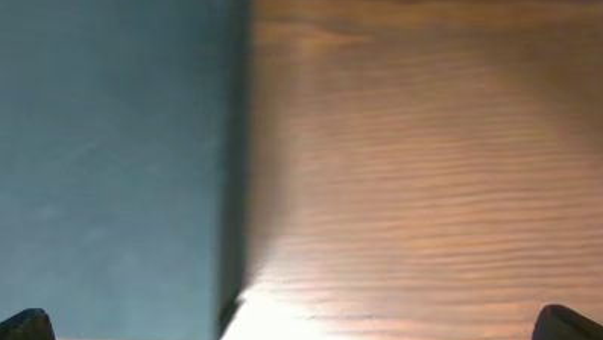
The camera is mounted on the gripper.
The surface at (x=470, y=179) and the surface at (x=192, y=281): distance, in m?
0.161 m.
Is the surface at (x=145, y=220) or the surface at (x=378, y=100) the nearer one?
The surface at (x=145, y=220).
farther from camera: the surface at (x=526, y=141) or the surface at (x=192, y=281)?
The surface at (x=526, y=141).
